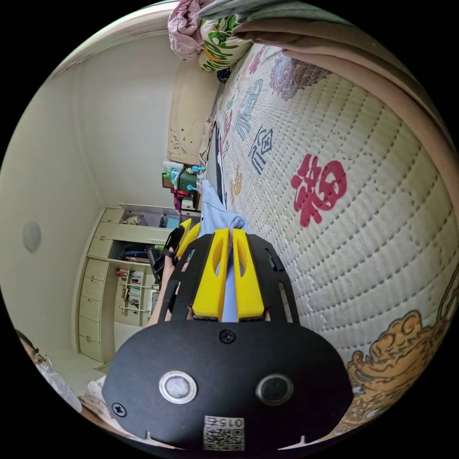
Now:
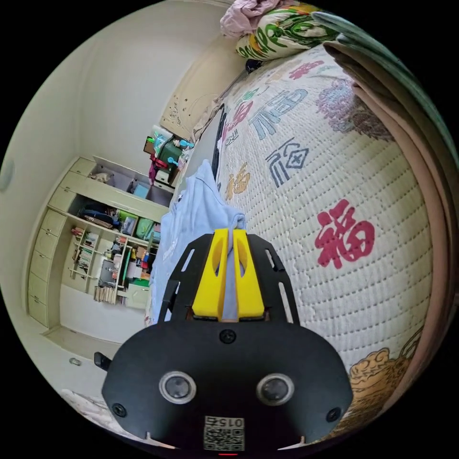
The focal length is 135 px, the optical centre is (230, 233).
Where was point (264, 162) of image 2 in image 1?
[248, 159]
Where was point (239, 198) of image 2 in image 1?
[239, 198]
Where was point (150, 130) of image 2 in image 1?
[162, 167]
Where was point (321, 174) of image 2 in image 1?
[285, 144]
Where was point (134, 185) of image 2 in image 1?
[165, 220]
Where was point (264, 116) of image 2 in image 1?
[241, 118]
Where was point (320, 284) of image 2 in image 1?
[308, 247]
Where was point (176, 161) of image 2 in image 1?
[195, 187]
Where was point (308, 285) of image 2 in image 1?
[300, 252]
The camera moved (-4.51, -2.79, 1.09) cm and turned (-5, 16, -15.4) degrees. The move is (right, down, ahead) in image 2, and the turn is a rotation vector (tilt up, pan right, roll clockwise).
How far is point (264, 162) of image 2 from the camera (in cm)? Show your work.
Match in image 1: (248, 159)
Lens distortion: too large to triangulate
Estimated depth ≈ 19.2 cm
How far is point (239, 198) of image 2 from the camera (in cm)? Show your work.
Match in image 1: (239, 198)
Lens distortion: small
With the camera's turn undone = (239, 198) rotated by (5, -16, 15.4) degrees = (212, 183)
Shift in x = 212 - 239 = -27 px
Pixels from centre = 212 - 230 = -18 px
Depth = (focal length × move right - pixels from centre × move ahead) / shift = (135 × (-4.51) - (-18) × 1.09) / (-27) = (-608.85 - (-19.62)) / (-27) = -589.23 / (-27) = 21.8 cm
